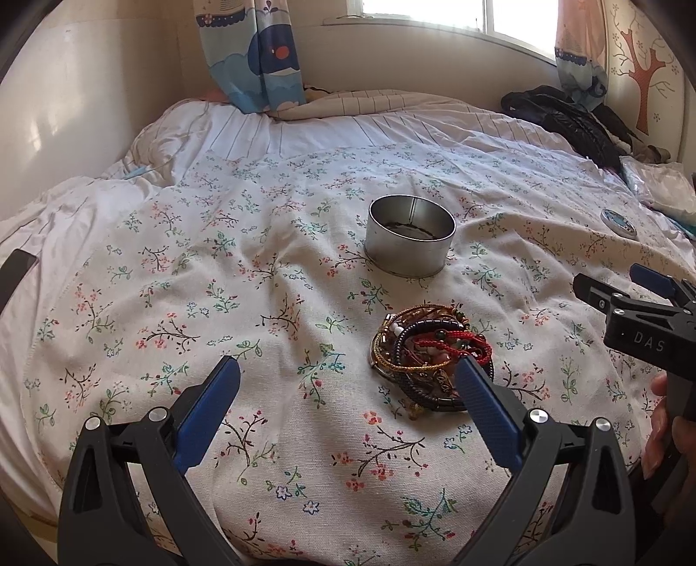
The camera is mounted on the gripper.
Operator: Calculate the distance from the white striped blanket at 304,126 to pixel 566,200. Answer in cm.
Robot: 75.5
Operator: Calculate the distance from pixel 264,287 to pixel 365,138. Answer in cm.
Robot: 55.1
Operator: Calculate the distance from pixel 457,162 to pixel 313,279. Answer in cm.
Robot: 42.1
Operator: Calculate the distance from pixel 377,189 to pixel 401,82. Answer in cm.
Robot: 86.9
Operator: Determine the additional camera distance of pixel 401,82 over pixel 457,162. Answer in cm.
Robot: 39.7
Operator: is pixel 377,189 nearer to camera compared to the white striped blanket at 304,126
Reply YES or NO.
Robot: YES
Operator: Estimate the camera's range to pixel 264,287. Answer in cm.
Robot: 28.7
